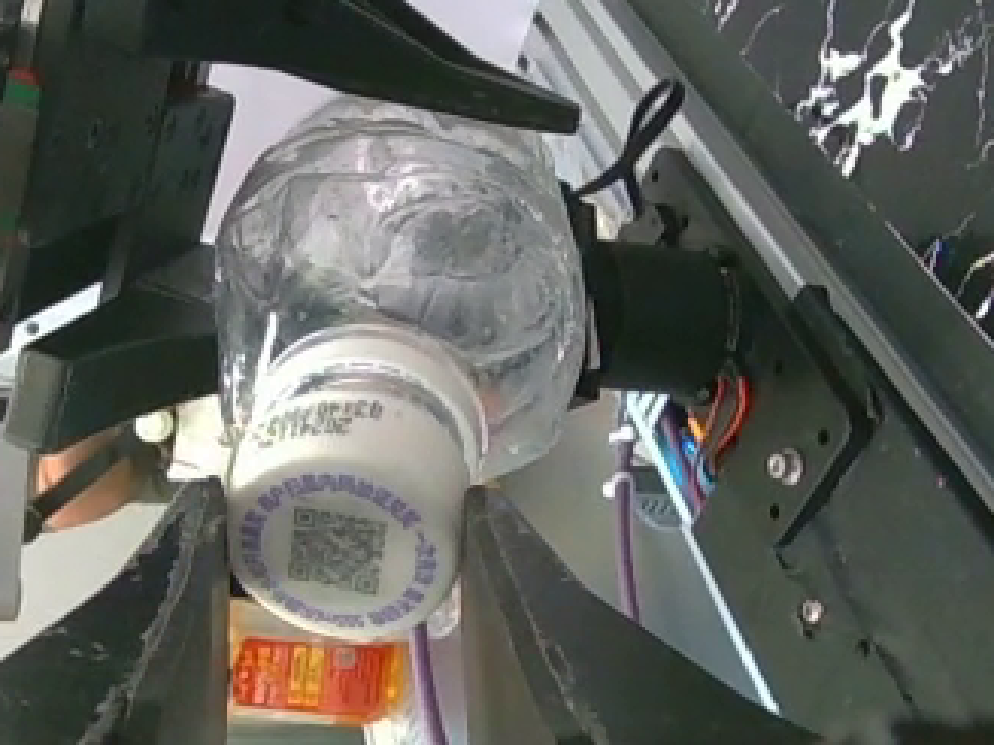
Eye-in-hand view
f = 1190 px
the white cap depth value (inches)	5
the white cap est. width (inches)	1
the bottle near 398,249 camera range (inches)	7
